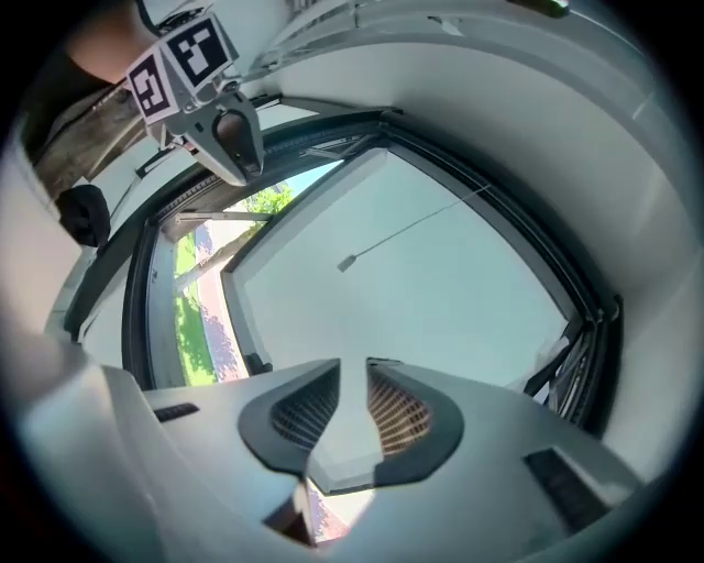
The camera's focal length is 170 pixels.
lens-to-pixel column 485, row 247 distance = 33.9 cm
range to pixel column 341, row 334 = 39.1 cm
distance from camera to pixel column 297, row 355 = 41.1 cm
pixel column 404, row 240 camera distance = 40.6 cm
viewer distance to pixel column 455, row 253 = 35.9 cm
pixel column 331, row 224 distance from lens = 48.6 cm
estimated depth of pixel column 388, row 351 = 34.7 cm
